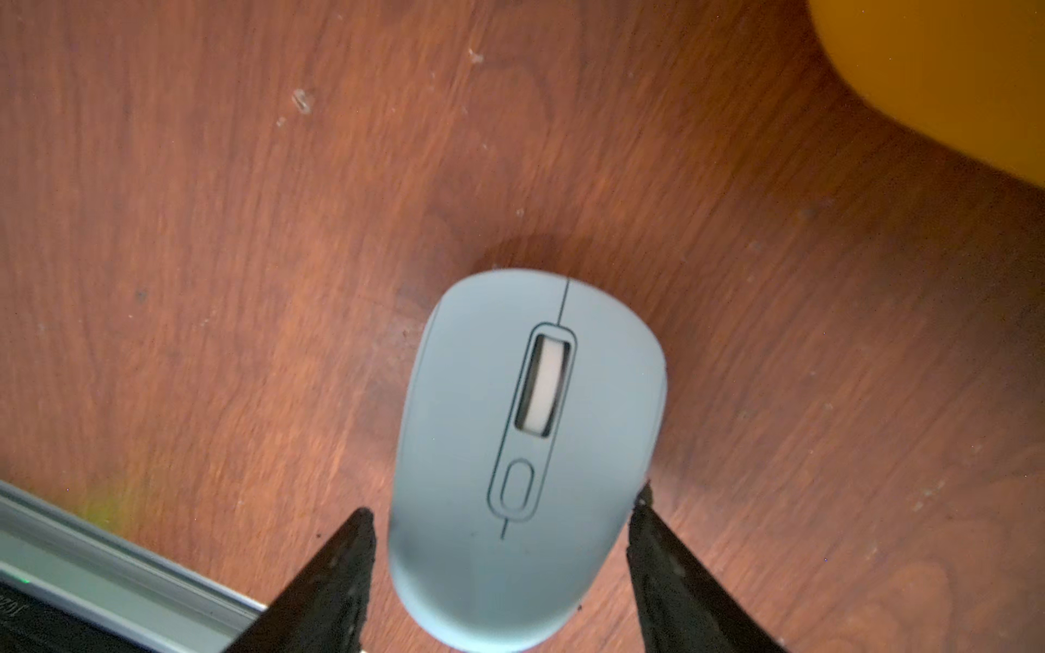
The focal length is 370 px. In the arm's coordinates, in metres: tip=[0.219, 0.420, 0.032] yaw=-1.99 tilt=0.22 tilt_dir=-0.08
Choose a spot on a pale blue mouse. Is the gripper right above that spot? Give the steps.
Pale blue mouse: at (531, 425)
Going straight down, the gripper lands at: (513, 532)
Error right in the picture ≈ 0.005 m
Error up in the picture ≈ 0.033 m
Picture right, in the arm's axes = (cos(yaw), sin(yaw)) = (cos(-1.99), sin(-1.99)) = (-0.407, -0.913)
Picture up, in the arm's axes = (-sin(yaw), cos(yaw)) = (0.913, -0.407)
Move = error right × picture right + error up × picture up = 0.005 × (-0.407, -0.913) + 0.033 × (0.913, -0.407) = (0.028, -0.018) m
Goal = tip + move = (0.219, 0.420) + (0.028, -0.018) = (0.247, 0.402) m
Distance to move = √(0.028² + (-0.018)²) = 0.033 m
Lined up (within 0.02 m)? 0.033 ≥ 0.02, so no
